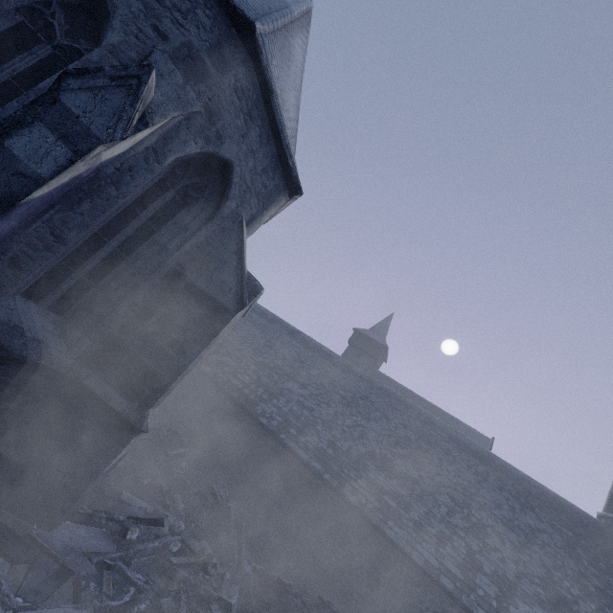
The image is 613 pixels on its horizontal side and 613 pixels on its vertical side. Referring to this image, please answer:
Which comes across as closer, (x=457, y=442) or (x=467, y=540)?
(x=467, y=540)

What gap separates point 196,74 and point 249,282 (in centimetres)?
325

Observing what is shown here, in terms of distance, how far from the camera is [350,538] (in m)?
11.1

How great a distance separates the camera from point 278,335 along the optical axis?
22141 mm

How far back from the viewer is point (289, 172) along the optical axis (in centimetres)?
624

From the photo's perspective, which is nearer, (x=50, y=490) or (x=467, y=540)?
(x=50, y=490)

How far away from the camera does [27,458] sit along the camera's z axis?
449 centimetres

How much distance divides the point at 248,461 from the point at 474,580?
356 inches

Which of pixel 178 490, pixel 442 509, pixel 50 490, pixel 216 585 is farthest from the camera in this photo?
pixel 442 509

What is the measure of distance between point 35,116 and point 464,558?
15587mm

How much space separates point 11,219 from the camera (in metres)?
2.92

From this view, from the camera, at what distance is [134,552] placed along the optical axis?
5488 millimetres

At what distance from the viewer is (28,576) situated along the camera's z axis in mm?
4113

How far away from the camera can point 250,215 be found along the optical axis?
20.4 ft

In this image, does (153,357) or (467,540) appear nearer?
(153,357)

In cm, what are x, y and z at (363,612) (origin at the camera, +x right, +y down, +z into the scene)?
(187, 1006, 1008)

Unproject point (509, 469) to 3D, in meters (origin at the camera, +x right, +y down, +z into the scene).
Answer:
(10.65, 8.58, 16.11)

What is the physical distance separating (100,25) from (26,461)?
6.11 m

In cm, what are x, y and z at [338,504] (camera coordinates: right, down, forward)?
(123, 758, 1174)

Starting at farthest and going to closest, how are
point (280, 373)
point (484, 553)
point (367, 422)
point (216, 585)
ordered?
point (280, 373) → point (367, 422) → point (484, 553) → point (216, 585)

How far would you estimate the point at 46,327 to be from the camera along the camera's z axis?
441cm

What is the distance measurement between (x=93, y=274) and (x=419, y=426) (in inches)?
681

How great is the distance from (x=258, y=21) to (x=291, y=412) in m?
14.0
